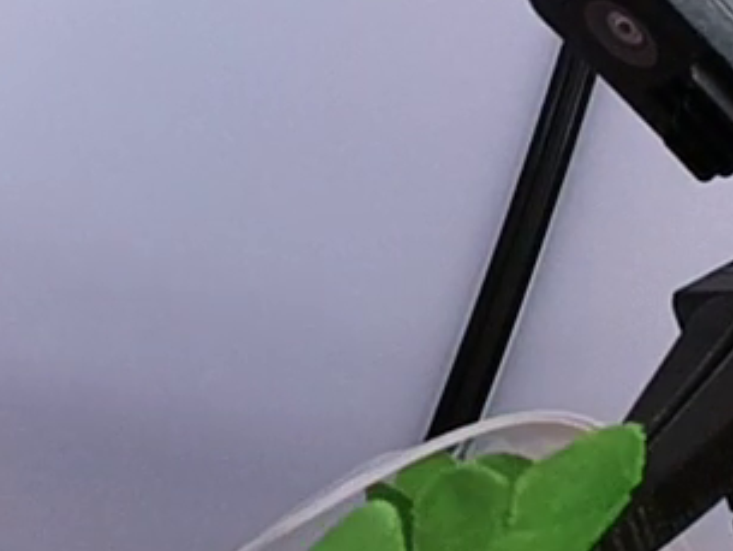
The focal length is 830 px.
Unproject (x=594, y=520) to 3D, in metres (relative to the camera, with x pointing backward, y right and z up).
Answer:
(-0.107, 0.031, -0.034)

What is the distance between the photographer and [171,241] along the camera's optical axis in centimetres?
52.5

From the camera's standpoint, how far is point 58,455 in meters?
0.51

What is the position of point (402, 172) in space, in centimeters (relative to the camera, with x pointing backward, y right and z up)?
(-64.7, 2.8, 8.1)

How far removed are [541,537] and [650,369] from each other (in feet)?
1.93

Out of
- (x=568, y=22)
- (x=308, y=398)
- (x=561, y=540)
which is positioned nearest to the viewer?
(x=561, y=540)

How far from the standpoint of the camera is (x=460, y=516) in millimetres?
103

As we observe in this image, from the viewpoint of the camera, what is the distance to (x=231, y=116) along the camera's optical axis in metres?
0.53

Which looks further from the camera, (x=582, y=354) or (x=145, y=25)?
(x=582, y=354)

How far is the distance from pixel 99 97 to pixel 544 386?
454mm

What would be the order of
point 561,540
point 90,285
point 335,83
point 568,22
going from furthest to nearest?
point 335,83, point 90,285, point 568,22, point 561,540

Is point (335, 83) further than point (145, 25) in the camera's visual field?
Yes

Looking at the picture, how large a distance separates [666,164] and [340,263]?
0.29 m

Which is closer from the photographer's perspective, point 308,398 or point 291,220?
point 291,220

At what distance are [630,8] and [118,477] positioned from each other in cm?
50.8

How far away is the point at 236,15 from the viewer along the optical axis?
1.683ft

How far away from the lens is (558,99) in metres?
0.73

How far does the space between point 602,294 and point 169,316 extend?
0.37 metres

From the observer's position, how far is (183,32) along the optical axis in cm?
49.1

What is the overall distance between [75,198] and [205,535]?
28.3 cm

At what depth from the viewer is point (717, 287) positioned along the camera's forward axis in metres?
0.15

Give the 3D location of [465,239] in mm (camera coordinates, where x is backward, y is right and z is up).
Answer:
(-716, 86, 31)

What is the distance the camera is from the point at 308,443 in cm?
65.3
